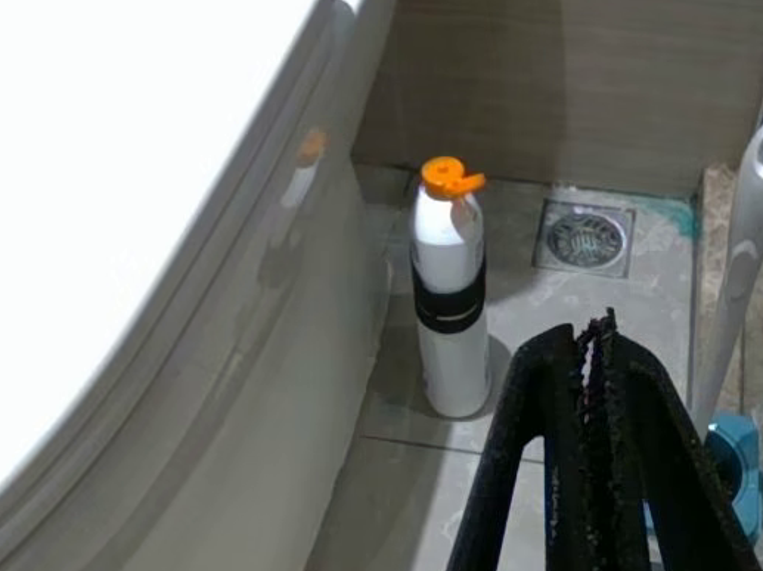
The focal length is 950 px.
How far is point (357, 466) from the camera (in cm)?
80.6
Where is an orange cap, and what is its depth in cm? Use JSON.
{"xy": [447, 185], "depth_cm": 64.1}
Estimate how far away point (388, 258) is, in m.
0.935
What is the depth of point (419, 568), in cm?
75.1
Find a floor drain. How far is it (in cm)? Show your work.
Position in the image: (585, 229)
Endpoints: (539, 231), (628, 244)
Size in pixels = sqrt((628 - 539)^2 + (244 - 231)^2) = 90 px
Actual size ≈ 9.1 cm
Distance from the camera = focal length * actual size / size in pixels = 950 * 9.1 / 90 = 96.1 cm
